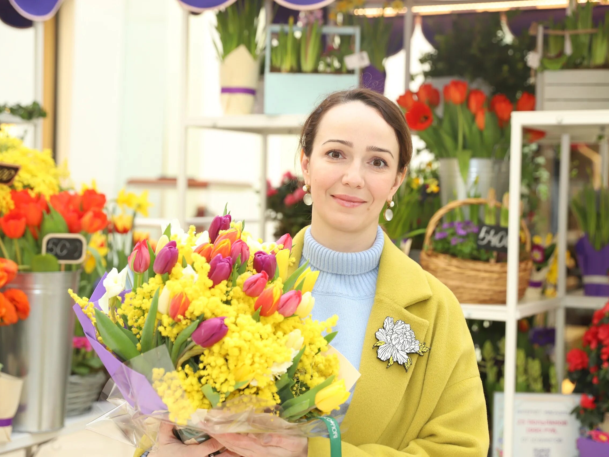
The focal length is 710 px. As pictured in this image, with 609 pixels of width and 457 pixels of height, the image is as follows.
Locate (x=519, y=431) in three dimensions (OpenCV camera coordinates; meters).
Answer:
(0.71, 0.67, 2.34)

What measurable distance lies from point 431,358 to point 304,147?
496 mm

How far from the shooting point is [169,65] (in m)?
6.76

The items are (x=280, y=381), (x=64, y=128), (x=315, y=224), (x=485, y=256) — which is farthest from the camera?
(x=64, y=128)

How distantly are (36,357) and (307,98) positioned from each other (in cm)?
124

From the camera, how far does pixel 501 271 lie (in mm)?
2289

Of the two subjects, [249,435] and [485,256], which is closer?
[249,435]

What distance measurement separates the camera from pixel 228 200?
7012 mm

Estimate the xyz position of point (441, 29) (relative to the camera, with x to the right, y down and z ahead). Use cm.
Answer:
(58, -84, 301)

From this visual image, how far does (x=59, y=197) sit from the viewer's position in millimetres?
2090

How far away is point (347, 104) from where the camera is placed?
135cm

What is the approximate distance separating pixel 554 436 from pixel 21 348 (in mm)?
1718

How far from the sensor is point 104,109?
628 cm

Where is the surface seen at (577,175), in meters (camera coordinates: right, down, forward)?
(1.37, -0.26, 3.54)

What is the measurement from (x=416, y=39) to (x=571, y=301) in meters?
2.34

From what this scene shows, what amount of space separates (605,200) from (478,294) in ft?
2.15

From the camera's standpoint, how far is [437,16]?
3.11 m

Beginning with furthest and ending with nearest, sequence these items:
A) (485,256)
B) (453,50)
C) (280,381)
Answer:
(453,50), (485,256), (280,381)

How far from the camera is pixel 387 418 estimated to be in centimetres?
126

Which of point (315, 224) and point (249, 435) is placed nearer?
point (249, 435)

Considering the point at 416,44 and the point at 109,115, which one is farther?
the point at 109,115

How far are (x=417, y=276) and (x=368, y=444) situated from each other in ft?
1.09

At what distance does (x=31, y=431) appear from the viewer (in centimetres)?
204
